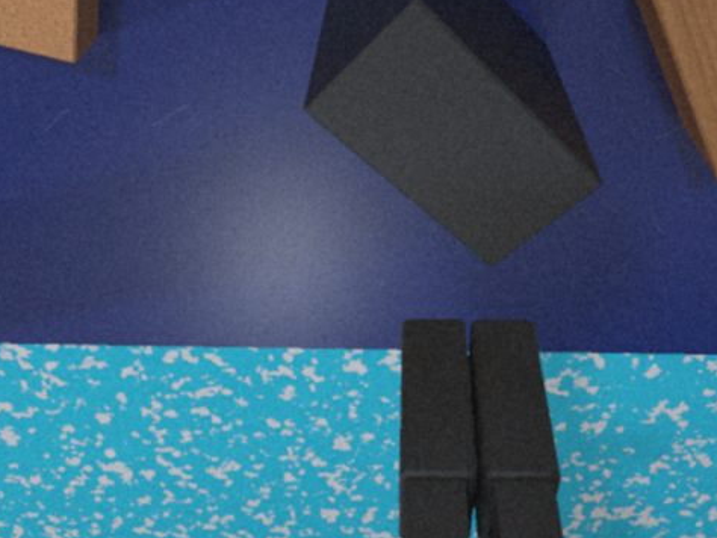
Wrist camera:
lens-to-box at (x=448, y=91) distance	175 mm
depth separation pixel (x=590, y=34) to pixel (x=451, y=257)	63 mm
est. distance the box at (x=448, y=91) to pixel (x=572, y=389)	236 mm
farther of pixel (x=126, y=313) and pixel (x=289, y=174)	pixel (x=126, y=313)
